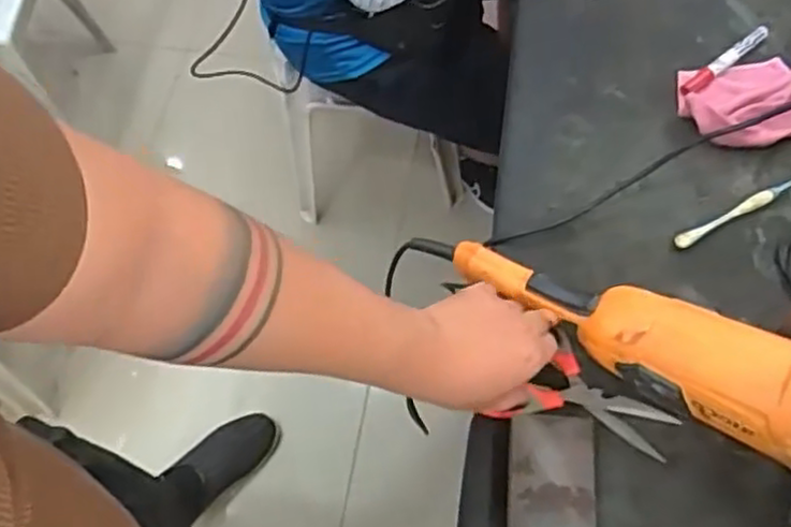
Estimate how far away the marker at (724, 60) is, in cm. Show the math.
Opposite edges: (680, 93), (768, 29)
Physical size across the line of sight ≈ 12.1 cm
Apparent size = √((768 - 680)² + (93 - 29)²) = 109 px
Focal length ≈ 750 px
Distance from the camera = focal length · physical size / apparent size = 750 · 12.1 / 109 = 83.3 cm
